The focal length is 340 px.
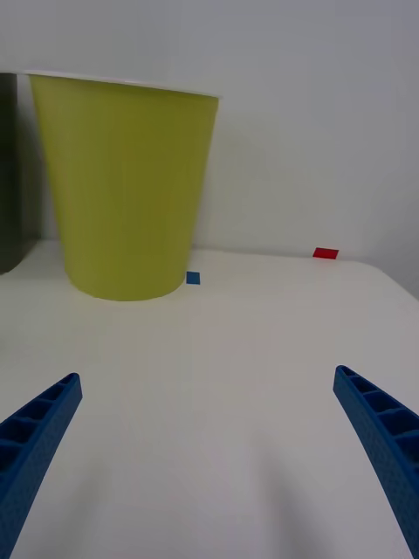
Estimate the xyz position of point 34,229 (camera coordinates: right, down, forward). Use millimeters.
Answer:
(-273, -80, 534)

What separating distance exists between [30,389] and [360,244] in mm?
556

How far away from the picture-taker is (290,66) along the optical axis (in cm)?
45.8

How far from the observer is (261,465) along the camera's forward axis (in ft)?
0.786

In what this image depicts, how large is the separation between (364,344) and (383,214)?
0.297 metres

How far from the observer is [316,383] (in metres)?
0.321

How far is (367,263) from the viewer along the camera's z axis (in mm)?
630

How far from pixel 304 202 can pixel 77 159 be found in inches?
14.46

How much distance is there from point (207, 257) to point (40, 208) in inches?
10.49

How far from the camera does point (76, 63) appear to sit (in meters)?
0.428

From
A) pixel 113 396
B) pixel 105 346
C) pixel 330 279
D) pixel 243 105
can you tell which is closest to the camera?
pixel 113 396

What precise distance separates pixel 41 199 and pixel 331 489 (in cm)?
51.0

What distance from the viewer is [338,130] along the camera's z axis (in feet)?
1.661

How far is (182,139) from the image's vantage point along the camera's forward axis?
33.4cm

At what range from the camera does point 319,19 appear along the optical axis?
43.6cm

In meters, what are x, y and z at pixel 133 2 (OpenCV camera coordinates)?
(-0.089, -0.333, 0.406)

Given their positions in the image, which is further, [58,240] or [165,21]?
[58,240]

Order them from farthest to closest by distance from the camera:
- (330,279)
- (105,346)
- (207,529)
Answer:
(330,279)
(105,346)
(207,529)

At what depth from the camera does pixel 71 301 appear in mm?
395

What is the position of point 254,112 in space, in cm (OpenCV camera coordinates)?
(6.5, -23.8, 48.2)

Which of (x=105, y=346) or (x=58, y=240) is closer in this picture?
(x=105, y=346)

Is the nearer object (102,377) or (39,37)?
(102,377)

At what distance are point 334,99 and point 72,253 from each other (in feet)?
1.366
